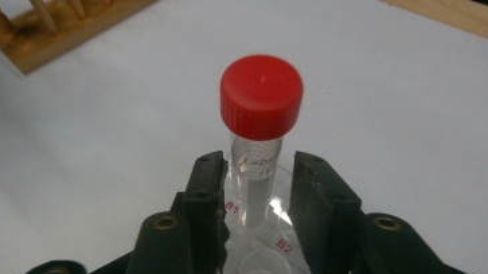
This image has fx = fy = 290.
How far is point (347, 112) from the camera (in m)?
0.226
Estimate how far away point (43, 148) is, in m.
0.220
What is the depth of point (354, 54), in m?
0.261
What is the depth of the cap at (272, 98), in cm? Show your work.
True size ~ 1.9 cm
Opposite edges: (221, 98), (301, 98)
Size in the image = 301 - 221 = 80 px
Distance = focal length * true size / size in the image = 290 * 1.9 / 80 = 6.9 cm
